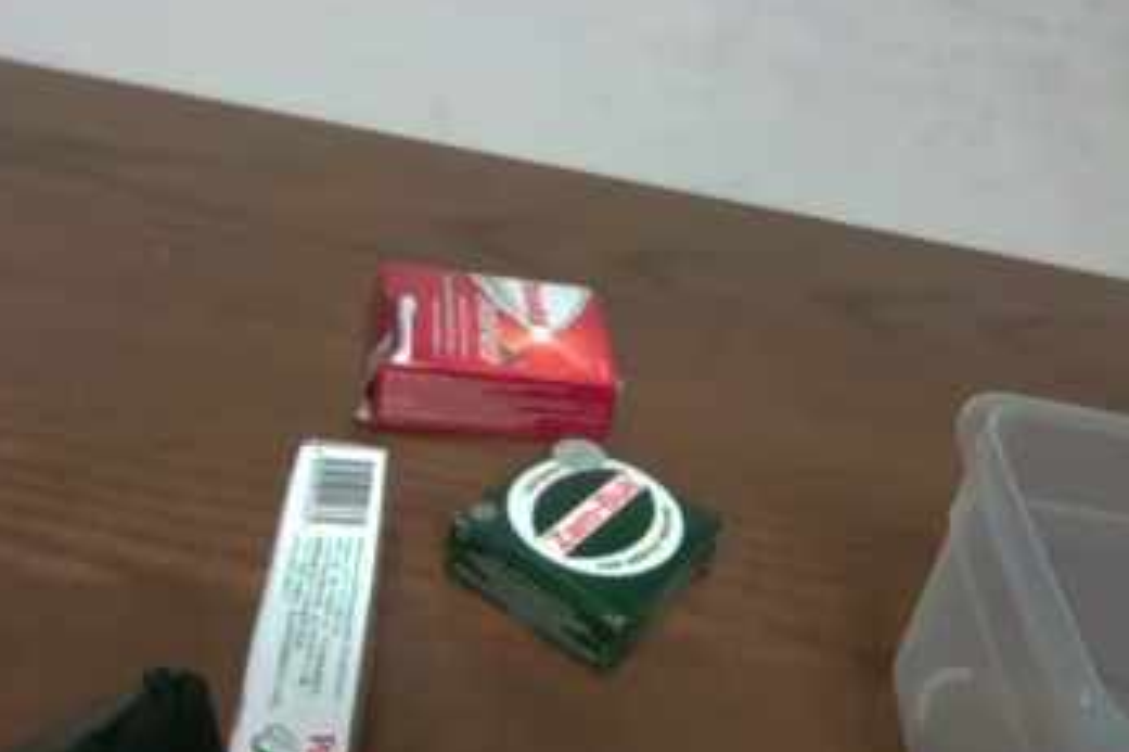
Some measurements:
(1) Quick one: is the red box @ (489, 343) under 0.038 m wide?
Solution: No
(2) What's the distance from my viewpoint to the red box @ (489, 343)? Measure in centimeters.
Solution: 38.7 cm
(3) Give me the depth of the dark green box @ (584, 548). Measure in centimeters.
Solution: 31.9 cm
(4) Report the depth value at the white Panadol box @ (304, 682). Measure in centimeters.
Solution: 22.6 cm
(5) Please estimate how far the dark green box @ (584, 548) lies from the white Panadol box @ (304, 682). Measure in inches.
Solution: 4.2 in
